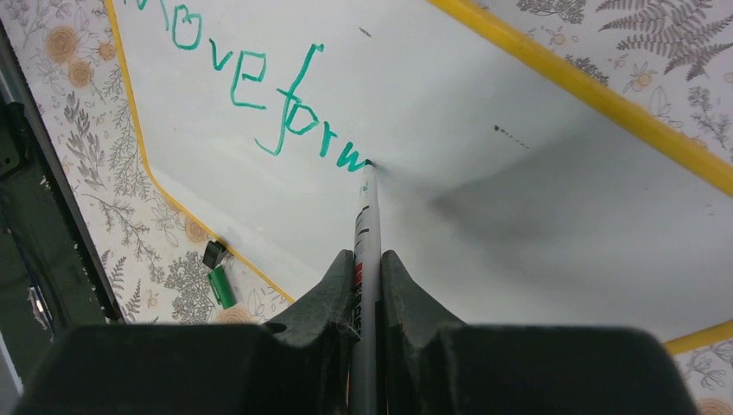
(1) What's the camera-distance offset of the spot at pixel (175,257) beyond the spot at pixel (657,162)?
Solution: approx. 26.4cm
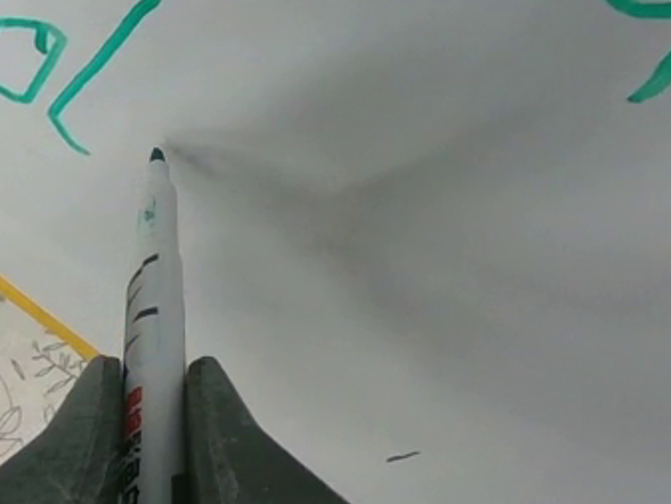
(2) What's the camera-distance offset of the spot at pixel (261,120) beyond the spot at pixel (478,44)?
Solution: approx. 2.5cm
